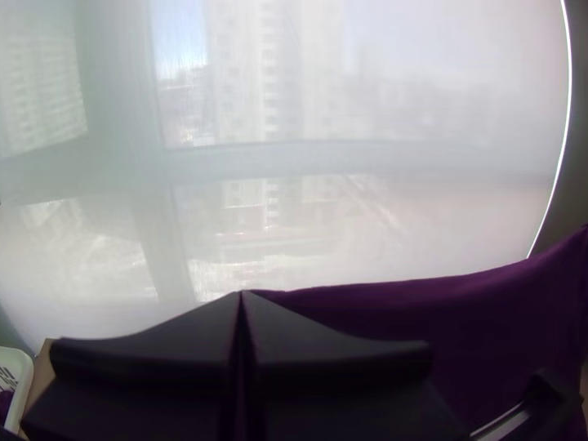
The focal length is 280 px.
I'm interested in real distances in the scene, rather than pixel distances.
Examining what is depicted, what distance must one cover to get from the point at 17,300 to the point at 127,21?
2.471ft

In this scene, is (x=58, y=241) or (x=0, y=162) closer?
(x=0, y=162)

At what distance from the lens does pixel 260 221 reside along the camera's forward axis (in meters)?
0.562

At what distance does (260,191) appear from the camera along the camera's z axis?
1.735ft

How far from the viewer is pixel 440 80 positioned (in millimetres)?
484

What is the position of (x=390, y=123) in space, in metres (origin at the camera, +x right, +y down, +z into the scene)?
(0.199, -0.189, 0.517)

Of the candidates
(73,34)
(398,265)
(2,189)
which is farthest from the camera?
(398,265)

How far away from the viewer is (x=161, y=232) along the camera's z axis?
515 millimetres

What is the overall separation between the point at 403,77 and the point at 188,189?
18.41 inches

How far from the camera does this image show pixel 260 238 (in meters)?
0.580

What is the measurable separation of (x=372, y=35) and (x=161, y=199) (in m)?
0.499

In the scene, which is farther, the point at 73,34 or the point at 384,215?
the point at 384,215

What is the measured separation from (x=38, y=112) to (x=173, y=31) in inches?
11.04

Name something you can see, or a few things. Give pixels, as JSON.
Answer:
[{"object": "shirt", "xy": [513, 327]}]

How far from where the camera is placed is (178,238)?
0.531m

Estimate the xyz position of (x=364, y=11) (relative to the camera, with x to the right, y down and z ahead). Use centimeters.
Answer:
(14.4, -36.0, 38.4)

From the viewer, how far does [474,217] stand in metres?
0.703

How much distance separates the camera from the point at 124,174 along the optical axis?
0.436m
